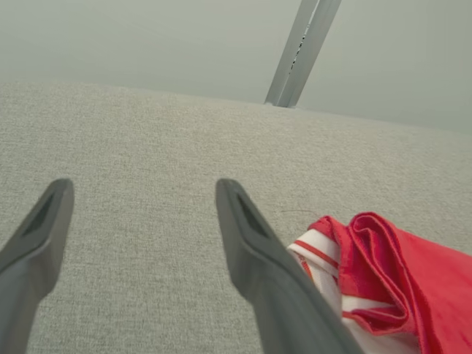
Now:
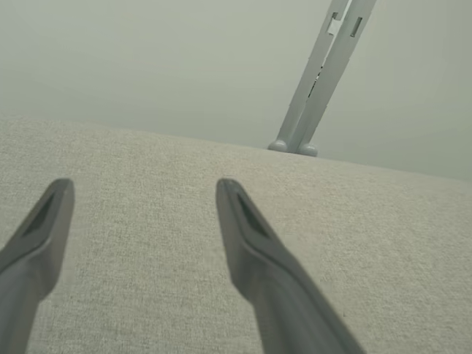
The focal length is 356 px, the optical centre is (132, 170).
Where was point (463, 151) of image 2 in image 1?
[441, 109]
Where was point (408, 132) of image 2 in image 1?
[389, 92]
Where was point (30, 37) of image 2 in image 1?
[26, 7]
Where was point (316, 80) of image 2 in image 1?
[301, 42]
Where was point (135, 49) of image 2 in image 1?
[128, 16]
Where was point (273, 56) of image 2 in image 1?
[260, 20]
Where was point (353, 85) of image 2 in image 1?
[336, 47]
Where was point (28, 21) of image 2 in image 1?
out of view
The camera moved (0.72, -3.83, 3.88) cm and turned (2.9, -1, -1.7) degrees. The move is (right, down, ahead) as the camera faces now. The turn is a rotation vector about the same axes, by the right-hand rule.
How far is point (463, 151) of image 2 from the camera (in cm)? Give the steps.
In image 1: (441, 109)
Lens distortion: too large to triangulate
Depth by eye ~ 75.6 cm
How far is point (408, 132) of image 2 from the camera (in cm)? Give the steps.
In image 1: (389, 92)
Lens distortion: too large to triangulate
Depth by eye ~ 74.1 cm
